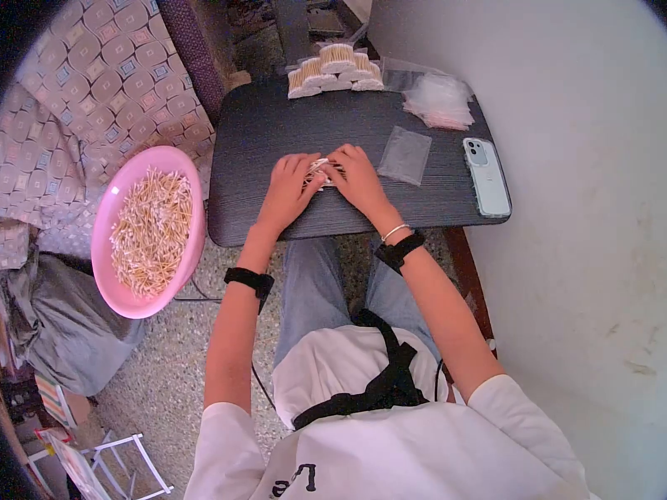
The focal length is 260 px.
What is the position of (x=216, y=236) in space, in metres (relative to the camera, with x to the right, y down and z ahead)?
(-0.236, -0.030, 0.477)

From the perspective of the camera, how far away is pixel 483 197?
0.41 meters

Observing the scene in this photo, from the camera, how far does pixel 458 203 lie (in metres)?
0.41

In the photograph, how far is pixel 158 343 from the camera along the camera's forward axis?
0.85 meters

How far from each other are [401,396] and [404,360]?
7.0cm

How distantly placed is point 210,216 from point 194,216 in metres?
0.10

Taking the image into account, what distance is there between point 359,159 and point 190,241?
0.30 metres

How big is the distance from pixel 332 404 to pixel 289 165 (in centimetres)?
38.3

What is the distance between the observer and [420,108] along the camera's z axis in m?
0.44

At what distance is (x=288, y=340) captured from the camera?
1.613 feet

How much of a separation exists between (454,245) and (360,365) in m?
0.63

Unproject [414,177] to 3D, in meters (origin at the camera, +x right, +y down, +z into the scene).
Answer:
(0.139, -0.129, 0.420)

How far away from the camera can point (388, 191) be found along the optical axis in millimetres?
417

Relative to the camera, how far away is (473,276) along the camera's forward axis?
2.547ft

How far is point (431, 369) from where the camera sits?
396mm

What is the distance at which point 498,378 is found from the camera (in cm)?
22.0

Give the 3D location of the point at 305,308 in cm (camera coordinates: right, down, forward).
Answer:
(-5.9, 12.1, 52.4)

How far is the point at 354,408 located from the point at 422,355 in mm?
156
